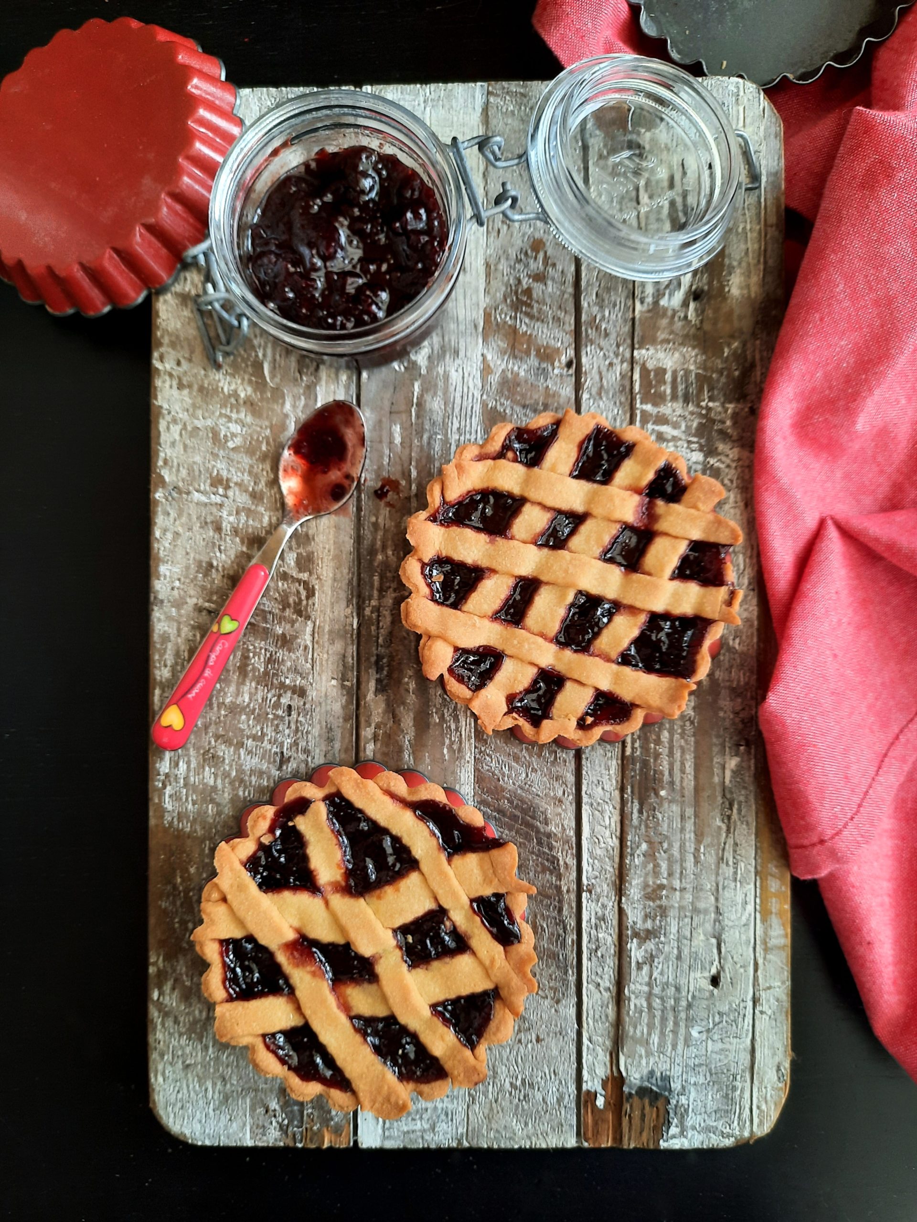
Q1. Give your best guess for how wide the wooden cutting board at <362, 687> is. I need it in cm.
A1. 22.8 cm

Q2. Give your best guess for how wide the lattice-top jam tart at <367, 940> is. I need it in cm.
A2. 11.9 cm

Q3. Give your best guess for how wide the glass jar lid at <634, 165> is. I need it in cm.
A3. 8.4 cm

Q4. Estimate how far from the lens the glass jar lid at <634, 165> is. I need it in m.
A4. 0.427 m

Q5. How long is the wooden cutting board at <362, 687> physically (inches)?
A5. 15.6 in

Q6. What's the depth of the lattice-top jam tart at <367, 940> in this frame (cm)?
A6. 39.4 cm

